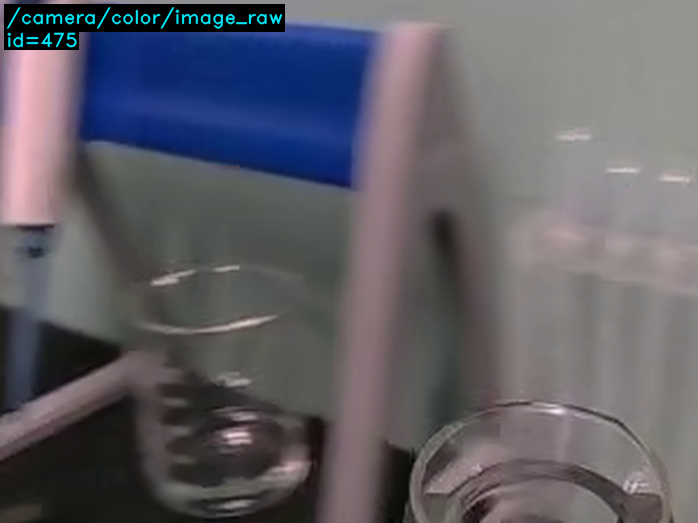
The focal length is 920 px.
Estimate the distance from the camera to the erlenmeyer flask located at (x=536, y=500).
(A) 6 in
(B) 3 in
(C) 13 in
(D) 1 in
A
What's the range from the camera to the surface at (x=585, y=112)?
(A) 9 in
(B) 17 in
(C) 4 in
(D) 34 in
B
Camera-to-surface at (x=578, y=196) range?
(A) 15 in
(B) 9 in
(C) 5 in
A
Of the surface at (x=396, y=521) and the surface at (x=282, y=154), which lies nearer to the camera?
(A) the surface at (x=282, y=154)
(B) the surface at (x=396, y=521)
A
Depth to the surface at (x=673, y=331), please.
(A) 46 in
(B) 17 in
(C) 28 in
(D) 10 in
B
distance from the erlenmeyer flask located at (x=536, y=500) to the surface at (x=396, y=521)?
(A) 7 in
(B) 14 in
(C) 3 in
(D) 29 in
B
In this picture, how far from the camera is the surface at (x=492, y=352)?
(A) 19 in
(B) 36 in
A
